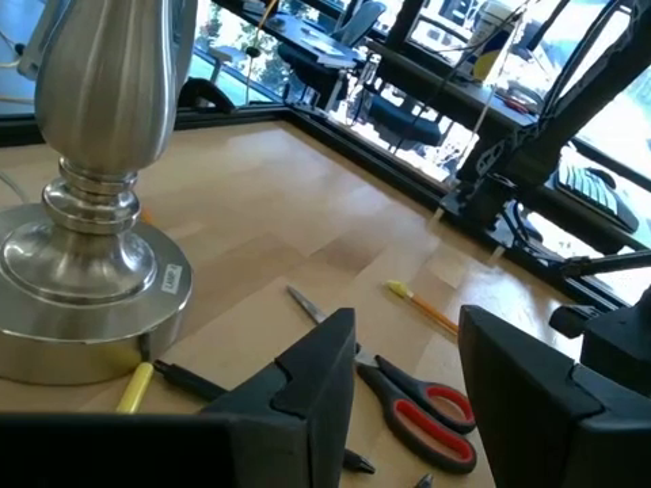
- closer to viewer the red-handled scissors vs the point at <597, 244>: The red-handled scissors
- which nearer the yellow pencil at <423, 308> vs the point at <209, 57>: The yellow pencil at <423, 308>
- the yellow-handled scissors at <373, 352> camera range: Not in frame
